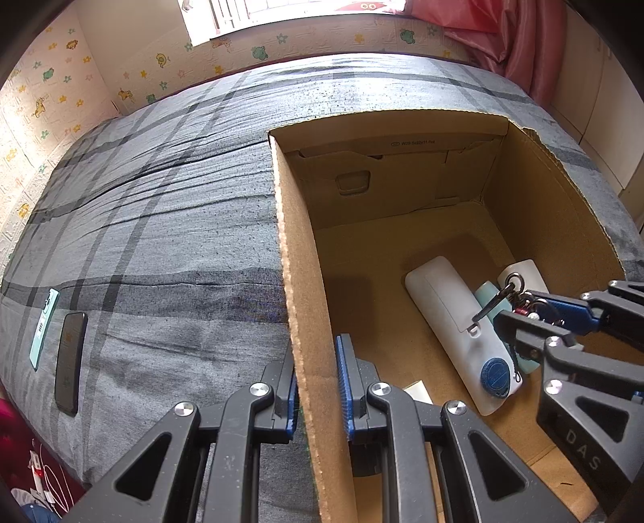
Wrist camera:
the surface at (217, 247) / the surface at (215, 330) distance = 9.6 cm
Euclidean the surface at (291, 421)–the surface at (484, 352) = 15.3 cm
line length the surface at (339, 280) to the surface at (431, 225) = 11.1 cm
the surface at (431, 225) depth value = 22.6 cm
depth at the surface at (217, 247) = 25.6 cm
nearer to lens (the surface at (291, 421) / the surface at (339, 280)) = The surface at (291, 421)
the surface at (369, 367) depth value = 9.4 cm
